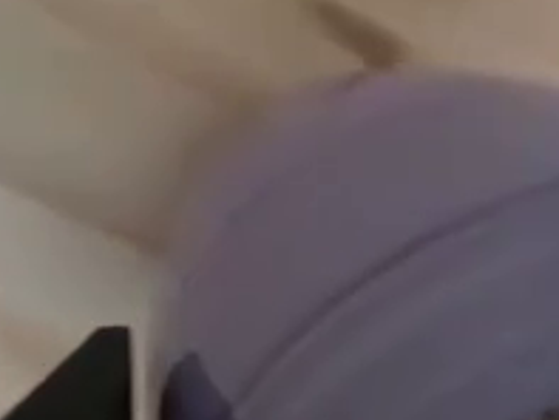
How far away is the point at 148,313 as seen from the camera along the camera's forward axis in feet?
0.578

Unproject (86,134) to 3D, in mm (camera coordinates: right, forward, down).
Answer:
(-34, 159, -13)

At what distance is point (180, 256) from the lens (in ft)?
0.532

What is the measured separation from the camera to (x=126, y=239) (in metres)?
0.170

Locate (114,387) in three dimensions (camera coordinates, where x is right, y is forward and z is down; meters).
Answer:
(-0.016, 0.085, 0.017)

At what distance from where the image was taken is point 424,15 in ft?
0.552

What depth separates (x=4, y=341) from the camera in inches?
6.75

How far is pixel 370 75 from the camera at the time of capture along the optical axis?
0.168m

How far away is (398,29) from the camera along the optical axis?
16.8cm

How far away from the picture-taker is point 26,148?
157mm

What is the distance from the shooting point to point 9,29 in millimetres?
147

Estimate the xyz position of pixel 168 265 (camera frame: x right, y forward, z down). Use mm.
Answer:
(-20, 166, 10)

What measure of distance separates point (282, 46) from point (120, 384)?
0.090m
